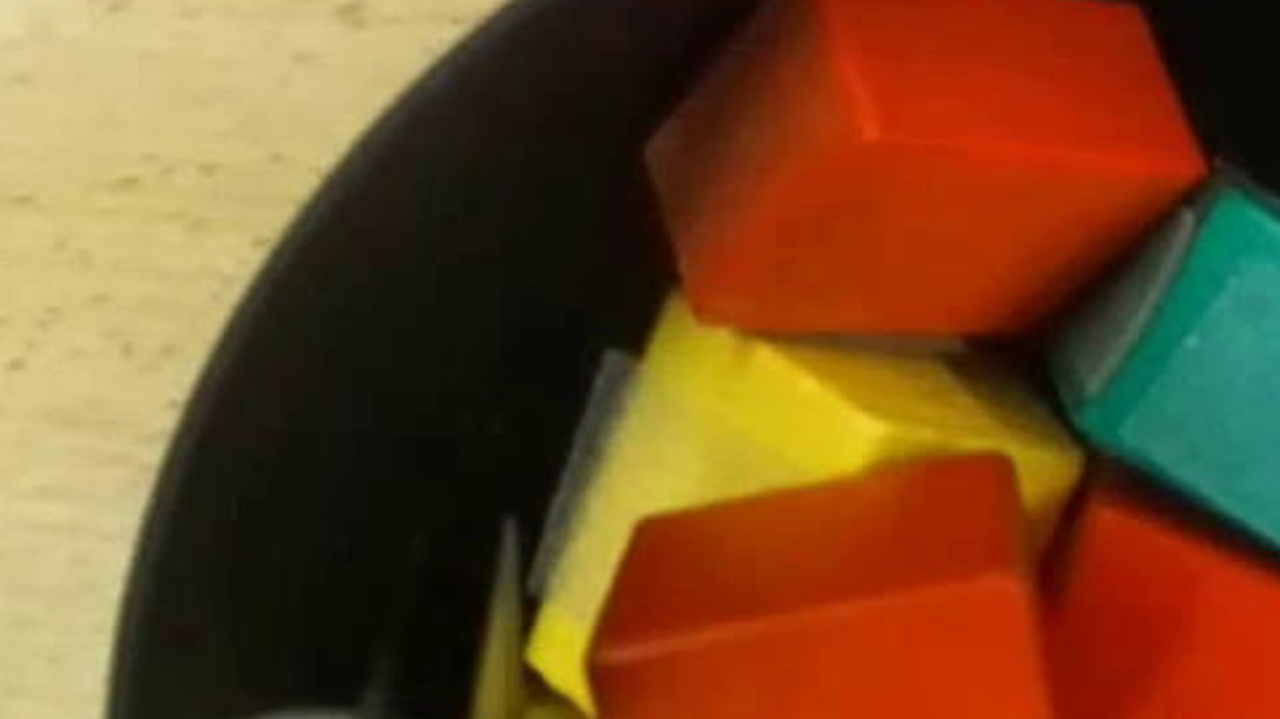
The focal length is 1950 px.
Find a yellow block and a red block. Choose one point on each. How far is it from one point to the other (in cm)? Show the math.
Yellow block: pixel (762, 414), depth ≈ 16.2 cm
Red block: pixel (927, 142), depth ≈ 14.3 cm
Offset in the image plane ≈ 2.2 cm
Depth offset = 16.2 - 14.3 = 1.9 cm
Straight-line distance = sqrt(offset in the image plane^2 + depth offset^2) = sqrt(2.2^2 + 1.9^2) = 2.9 cm
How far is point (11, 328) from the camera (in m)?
0.237
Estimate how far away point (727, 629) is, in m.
0.146
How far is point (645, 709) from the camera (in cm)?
14.8
